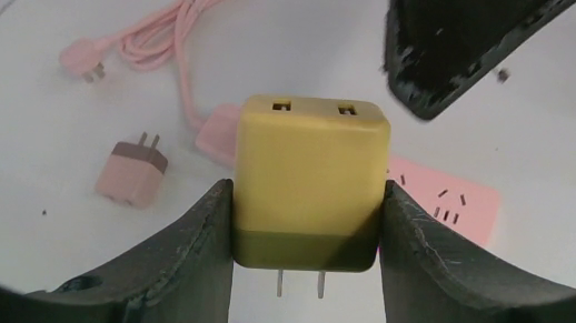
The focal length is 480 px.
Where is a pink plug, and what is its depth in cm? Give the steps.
Position in the image: (80, 56)
Endpoints: (59, 56), (101, 61)
Apparent size = sqrt((101 - 59)^2 + (61 - 56)^2) = 42 px
Actual size: about 3.9 cm
Depth = focal length * actual size / apparent size = 480 * 3.9 / 42 = 44.6 cm
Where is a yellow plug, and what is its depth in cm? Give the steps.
Position in the image: (313, 141)
Endpoints: (235, 180), (384, 189)
Apparent size = sqrt((384 - 235)^2 + (189 - 180)^2) = 149 px
Actual size: about 3.9 cm
Depth = focal length * actual size / apparent size = 480 * 3.9 / 149 = 12.6 cm
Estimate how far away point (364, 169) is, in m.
0.122
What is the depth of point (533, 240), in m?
0.323
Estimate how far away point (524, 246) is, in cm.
32.2
